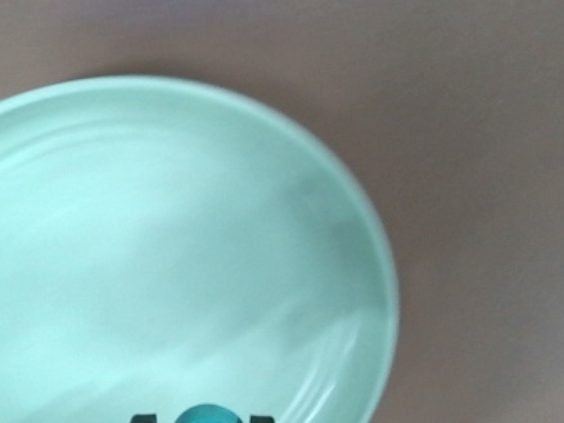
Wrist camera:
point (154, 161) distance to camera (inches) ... 7.4
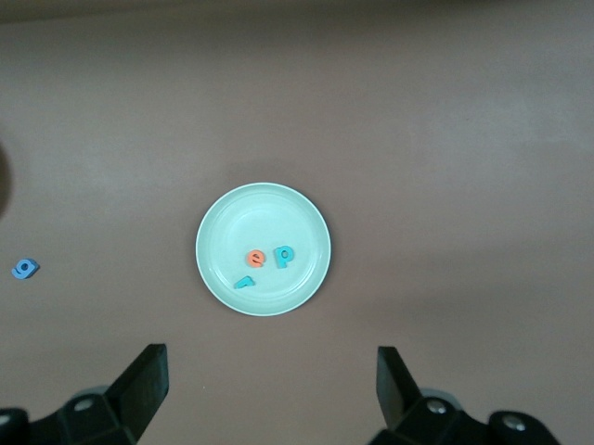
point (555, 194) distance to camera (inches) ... 22.1
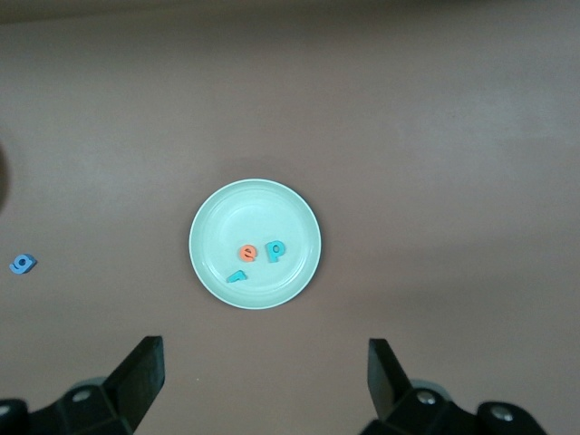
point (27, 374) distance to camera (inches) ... 22.1
